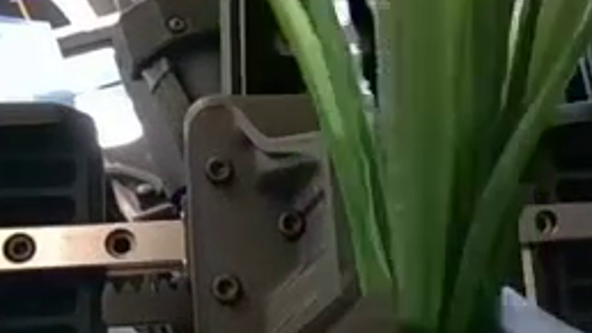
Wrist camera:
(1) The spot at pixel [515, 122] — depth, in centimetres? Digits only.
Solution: 9.1
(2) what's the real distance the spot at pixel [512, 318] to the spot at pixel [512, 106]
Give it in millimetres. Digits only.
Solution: 26
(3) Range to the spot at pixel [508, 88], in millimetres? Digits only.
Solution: 90
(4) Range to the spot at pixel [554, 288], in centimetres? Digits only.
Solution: 17.7
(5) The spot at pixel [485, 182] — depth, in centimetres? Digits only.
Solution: 9.1
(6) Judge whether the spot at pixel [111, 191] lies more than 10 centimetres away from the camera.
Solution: Yes.
